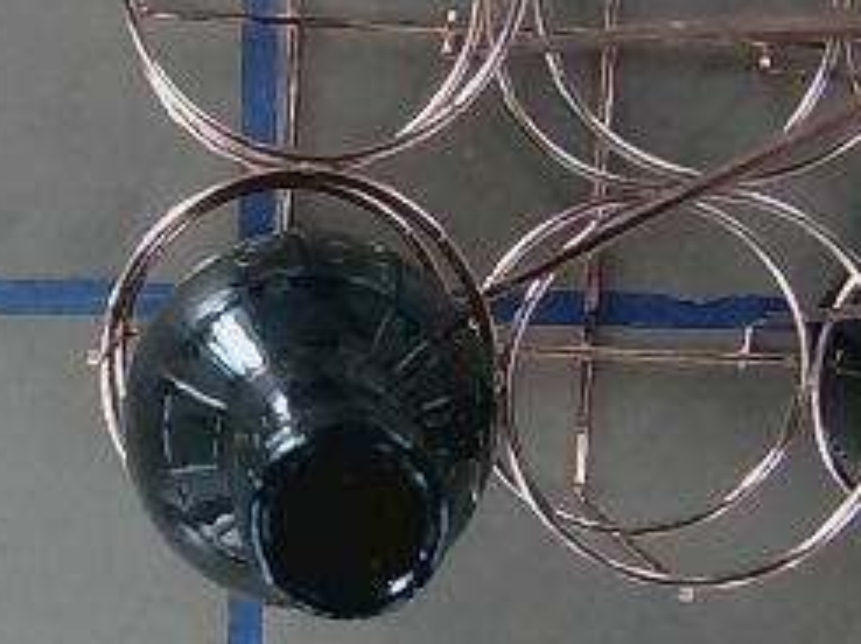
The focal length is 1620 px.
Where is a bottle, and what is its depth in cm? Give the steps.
Pixel: (288, 330)
Endpoints: (131, 375), (488, 464)
Apparent size = sqrt((488 - 131)**2 + (464 - 375)**2) = 368 px
Physical size ~ 6.8 cm
Depth = focal length * physical size / apparent size = 1620 * 6.8 / 368 = 29.9 cm
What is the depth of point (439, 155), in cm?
45.1
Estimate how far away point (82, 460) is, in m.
0.463
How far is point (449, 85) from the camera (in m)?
0.410
